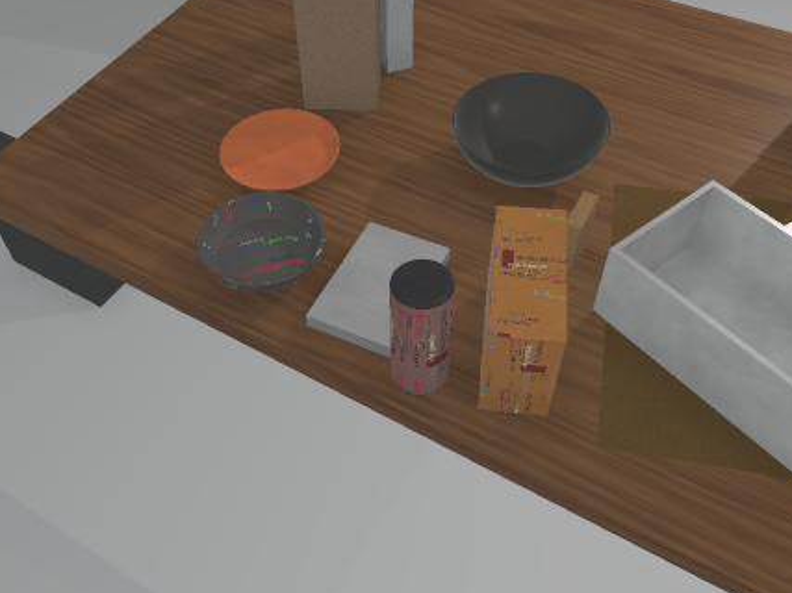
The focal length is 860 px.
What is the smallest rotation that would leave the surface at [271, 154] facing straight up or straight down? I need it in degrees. 0°.
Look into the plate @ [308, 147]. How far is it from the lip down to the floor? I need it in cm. 1.0 centimeters.
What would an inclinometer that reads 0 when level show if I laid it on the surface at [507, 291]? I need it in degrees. 0°.
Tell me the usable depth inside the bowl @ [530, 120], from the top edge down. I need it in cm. 5.8 centimeters.
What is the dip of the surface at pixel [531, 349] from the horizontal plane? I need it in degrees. 89°.
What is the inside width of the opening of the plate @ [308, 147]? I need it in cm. 13.7 centimeters.
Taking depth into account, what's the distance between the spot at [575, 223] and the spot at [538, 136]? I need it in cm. 20.3 centimeters.
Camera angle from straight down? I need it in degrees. 39°.
